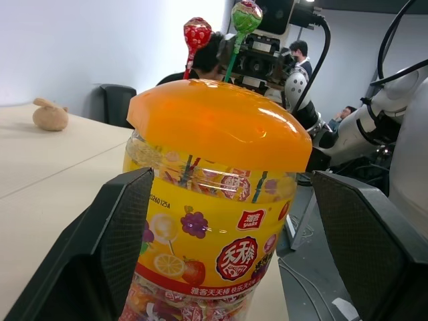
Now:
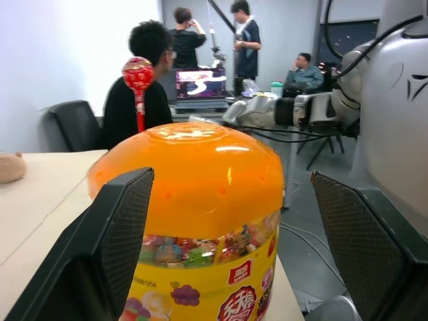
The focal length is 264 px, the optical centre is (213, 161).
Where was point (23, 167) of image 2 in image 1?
[66, 121]
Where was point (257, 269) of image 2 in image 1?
[266, 225]
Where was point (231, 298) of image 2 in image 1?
[234, 243]
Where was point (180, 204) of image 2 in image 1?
[219, 128]
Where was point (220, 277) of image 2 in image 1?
[232, 215]
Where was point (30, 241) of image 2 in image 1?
[52, 180]
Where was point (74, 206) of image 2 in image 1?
[99, 166]
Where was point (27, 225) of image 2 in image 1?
[54, 168]
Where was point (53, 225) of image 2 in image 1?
[76, 174]
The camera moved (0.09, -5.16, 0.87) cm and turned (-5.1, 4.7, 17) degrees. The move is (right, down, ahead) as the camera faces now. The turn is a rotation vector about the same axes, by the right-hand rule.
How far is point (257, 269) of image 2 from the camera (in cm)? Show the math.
In image 1: (266, 225)
Lens distortion: small
Corrected for the turn = (266, 225) rotated by (5.1, -4.7, -17) degrees = (256, 186)
Parallax in y = 186 − 269 = -83 px
Pixels from centre = 186 − 161 = 25 px
Depth = (focal length × move down − pixels from centre × move ahead) ÷ parallax = (264 × (-5.16) − 25 × 0.87) ÷ (-83) = (-1362.24 − 21.75) ÷ (-83) = -1383.99 ÷ (-83) = 16.7 cm
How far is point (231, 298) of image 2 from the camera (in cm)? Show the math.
In image 1: (234, 243)
Lens distortion: small
Corrected for the turn = (234, 243) rotated by (5.1, -4.7, -17) degrees = (231, 212)
Parallax in y = 212 − 298 = -86 px
Pixels from centre = 212 − 161 = 51 px
Depth = (focal length × move down − pixels from centre × move ahead) ÷ parallax = (264 × (-5.16) − 51 × 0.87) ÷ (-86) = (-1362.24 − 44.37) ÷ (-86) = -1406.61 ÷ (-86) = 16.4 cm
